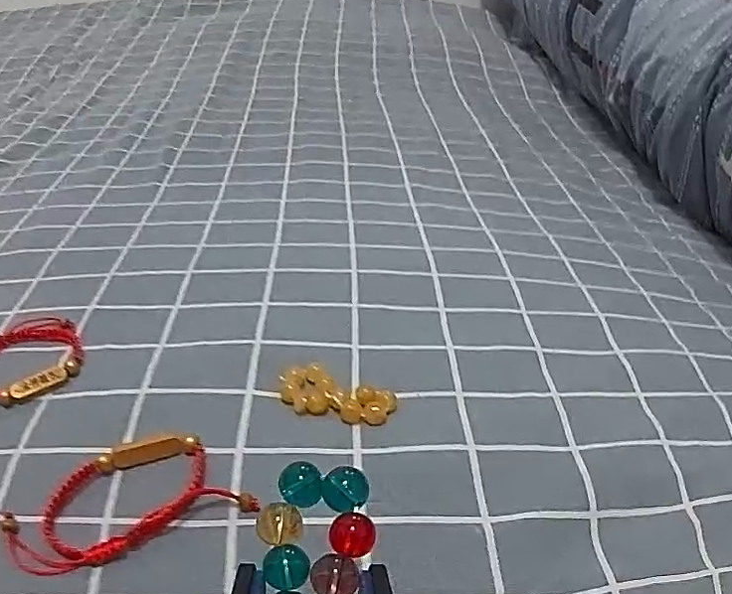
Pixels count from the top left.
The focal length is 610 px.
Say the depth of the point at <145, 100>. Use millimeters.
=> About 660 mm
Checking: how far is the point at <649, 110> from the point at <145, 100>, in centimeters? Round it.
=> About 54 cm
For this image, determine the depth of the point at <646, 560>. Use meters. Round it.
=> About 0.22 m
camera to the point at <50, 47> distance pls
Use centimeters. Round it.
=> About 81 cm
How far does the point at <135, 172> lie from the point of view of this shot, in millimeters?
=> About 502 mm
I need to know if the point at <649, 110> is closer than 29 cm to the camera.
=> No
